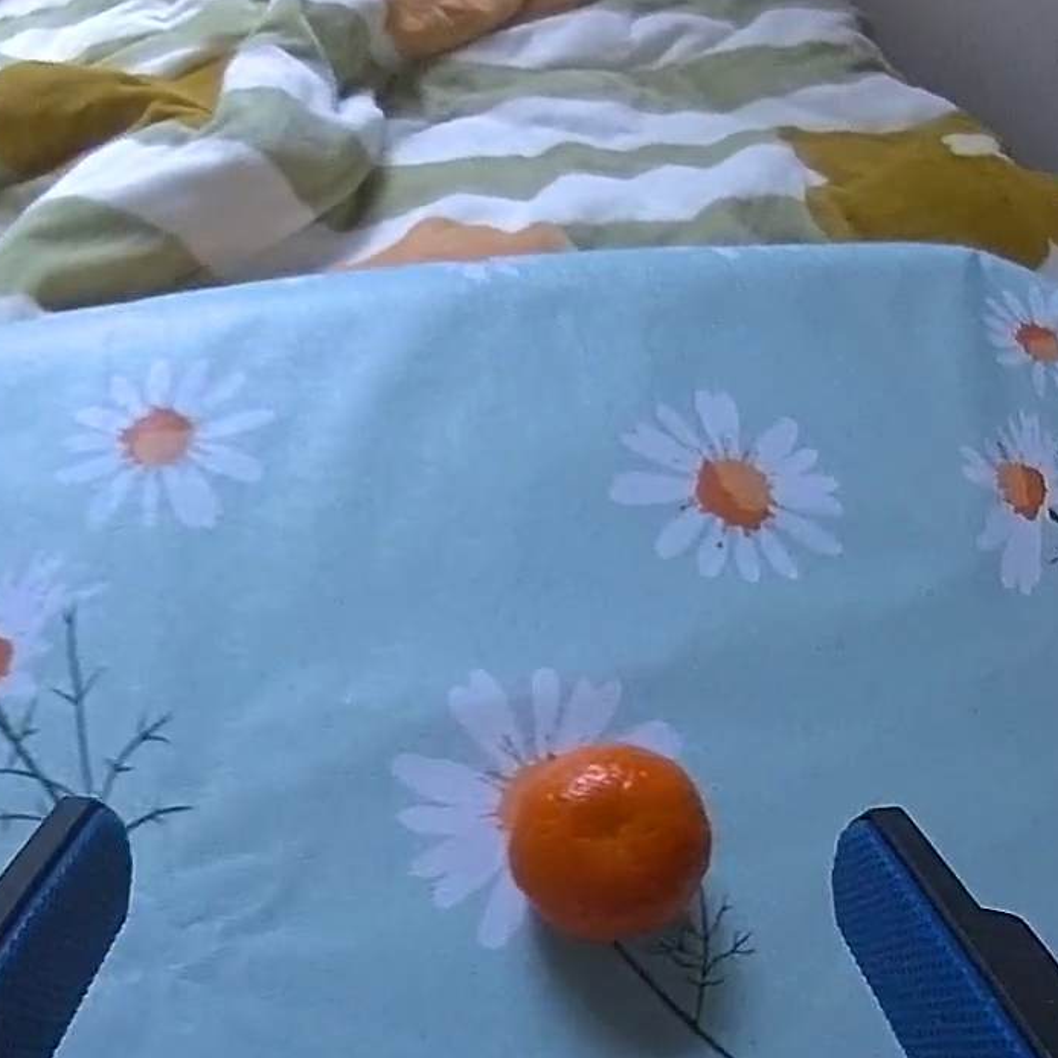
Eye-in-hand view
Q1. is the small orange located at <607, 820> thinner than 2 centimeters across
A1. no

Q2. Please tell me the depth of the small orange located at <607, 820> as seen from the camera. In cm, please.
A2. approximately 15.6 centimeters

